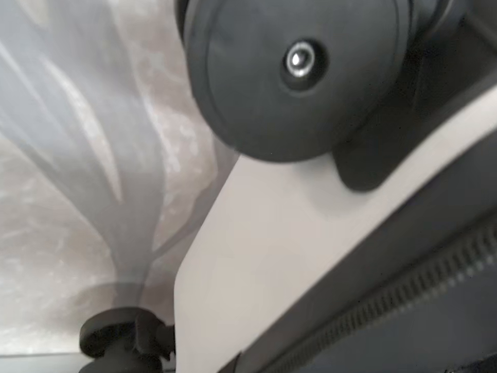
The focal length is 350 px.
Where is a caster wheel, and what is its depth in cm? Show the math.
Position in the image: (295, 22)
Edges: (182, 38), (409, 30)
Size in pixels = √((409 - 182)² + (38 - 30)²) = 227 px
Actual size ≈ 5.4 cm
Depth = focal length · actual size / size in pixels = 350 · 5.4 / 227 = 8.3 cm
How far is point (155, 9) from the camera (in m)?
0.158
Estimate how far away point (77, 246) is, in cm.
25.2
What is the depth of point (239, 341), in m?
0.136
